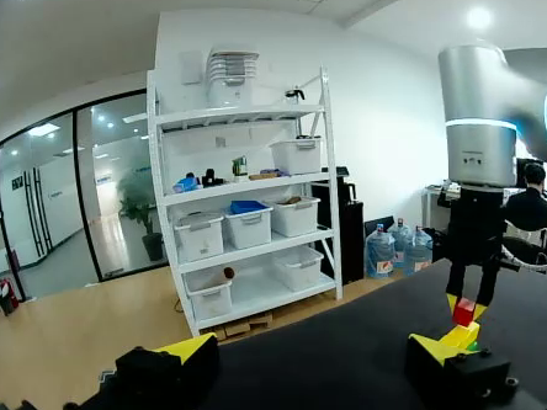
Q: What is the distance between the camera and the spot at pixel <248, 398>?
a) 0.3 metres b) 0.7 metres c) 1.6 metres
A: a
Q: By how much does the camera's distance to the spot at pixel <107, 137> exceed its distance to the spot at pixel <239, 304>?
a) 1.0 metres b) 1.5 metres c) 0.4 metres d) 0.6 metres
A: a
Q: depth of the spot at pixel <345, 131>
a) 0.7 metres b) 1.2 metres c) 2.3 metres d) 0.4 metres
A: c
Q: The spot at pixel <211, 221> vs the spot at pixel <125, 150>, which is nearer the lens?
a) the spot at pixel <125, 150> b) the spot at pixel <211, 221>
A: b
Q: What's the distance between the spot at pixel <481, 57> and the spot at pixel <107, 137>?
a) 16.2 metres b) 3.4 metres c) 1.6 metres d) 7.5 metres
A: b
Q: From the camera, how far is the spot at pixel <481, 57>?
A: 0.2 metres
